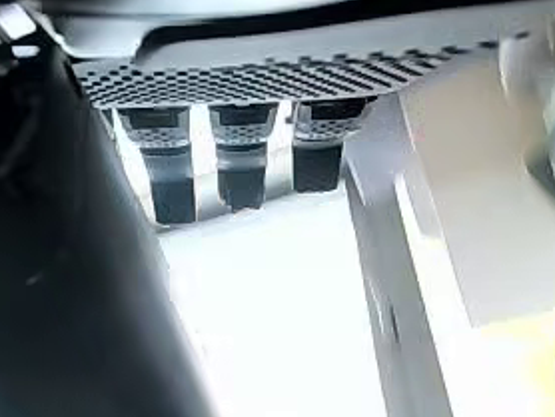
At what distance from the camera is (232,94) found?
0.283 feet

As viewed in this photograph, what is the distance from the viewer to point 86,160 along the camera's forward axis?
0.069m

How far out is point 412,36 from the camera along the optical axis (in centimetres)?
6.7

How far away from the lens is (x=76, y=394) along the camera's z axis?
0.230ft

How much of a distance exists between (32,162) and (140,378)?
0.032 metres

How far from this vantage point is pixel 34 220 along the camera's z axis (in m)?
0.061

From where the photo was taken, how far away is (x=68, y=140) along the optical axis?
0.066 m

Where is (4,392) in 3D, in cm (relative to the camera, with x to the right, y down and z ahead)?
(-3.2, 2.2, 6.6)

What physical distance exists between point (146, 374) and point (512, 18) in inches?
2.24

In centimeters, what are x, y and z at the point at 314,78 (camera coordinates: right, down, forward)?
(0.4, -1.7, 8.2)

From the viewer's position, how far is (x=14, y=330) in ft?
0.207

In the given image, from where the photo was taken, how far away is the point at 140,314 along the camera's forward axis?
7.4cm

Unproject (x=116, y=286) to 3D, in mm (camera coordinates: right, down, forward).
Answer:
(-20, 10, 71)

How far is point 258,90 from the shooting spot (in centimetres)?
8.6

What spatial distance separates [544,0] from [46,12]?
4.6 centimetres
